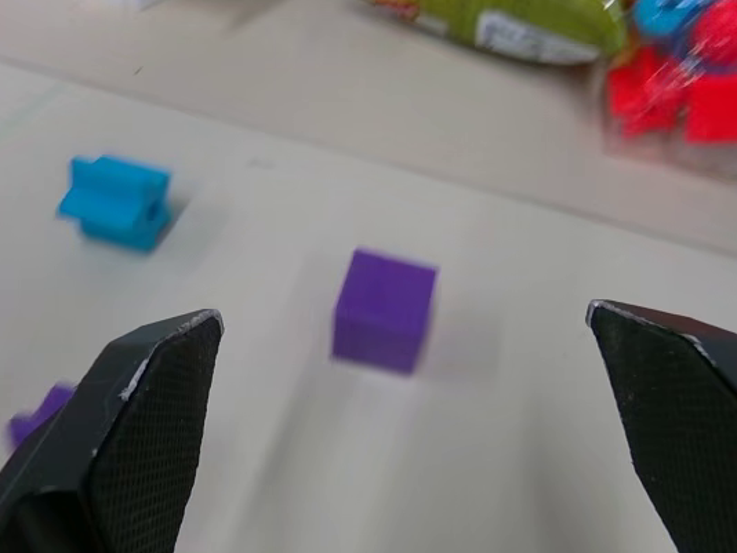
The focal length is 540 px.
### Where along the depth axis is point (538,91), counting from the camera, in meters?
0.301 meters

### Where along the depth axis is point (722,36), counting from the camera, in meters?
0.238 meters

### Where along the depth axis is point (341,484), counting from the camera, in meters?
0.156 meters

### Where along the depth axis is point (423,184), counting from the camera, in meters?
0.242 meters

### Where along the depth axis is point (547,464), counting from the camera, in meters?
0.154 meters

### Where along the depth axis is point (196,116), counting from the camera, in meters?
0.263 meters

